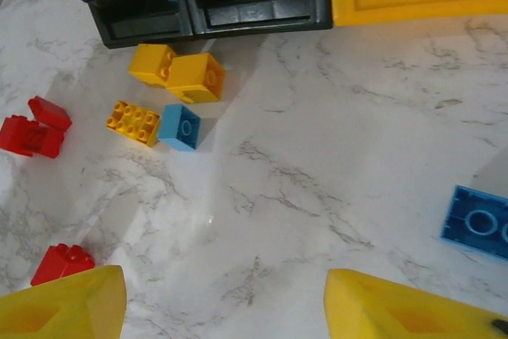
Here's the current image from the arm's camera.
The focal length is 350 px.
Question: In the camera's view, would moving the gripper a little to the left bring it sideways nearer to the blue lego at (477, 216)?
a: no
b: yes
Answer: a

Question: Would a stick that only spans the distance from the camera to the yellow lego at (197, 78) be long enough to touch the blue lego at (477, 216) from the camera?
a: yes
b: no
Answer: a

Question: Ranked by vertical place in the image, with rank 1 nearest the top edge, which of the red lego at (50, 114) or the blue lego at (477, 216) has the lower-numbered rank?
a: the blue lego
b: the red lego
Answer: b

Question: Coming at the red lego at (50, 114) from the side nearest the gripper: is that from the left or right in the image?
a: left
b: right
Answer: b

Question: From the camera, which is not to the left of the other, the red lego at (50, 114) or the blue lego at (477, 216)?
a: the red lego
b: the blue lego
Answer: b

Question: If the camera's far clipping plane were pulled steadily inward, which of the blue lego at (477, 216) or the yellow lego at (197, 78) would get clipped first?
a: the yellow lego
b: the blue lego
Answer: a

